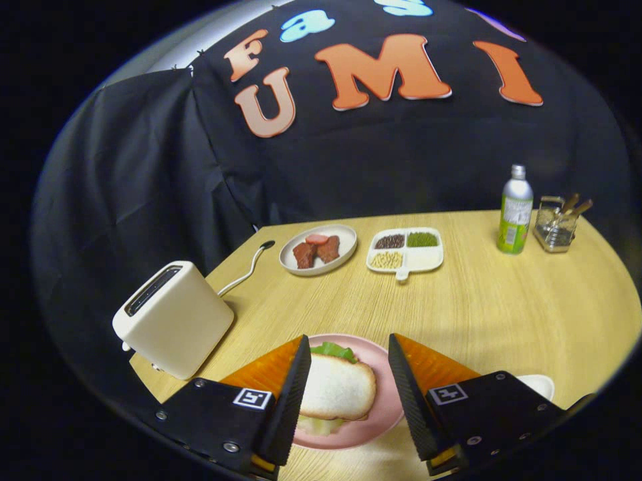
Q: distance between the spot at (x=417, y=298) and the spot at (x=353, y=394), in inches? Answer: approx. 8.3 in
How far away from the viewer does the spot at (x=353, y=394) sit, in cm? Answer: approx. 17.2 cm
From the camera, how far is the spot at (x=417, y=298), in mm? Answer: approx. 320 mm
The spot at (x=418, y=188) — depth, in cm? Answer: approx. 60.7 cm
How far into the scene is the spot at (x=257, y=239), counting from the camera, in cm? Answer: approx. 79.1 cm
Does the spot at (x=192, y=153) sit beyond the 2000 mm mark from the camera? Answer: no
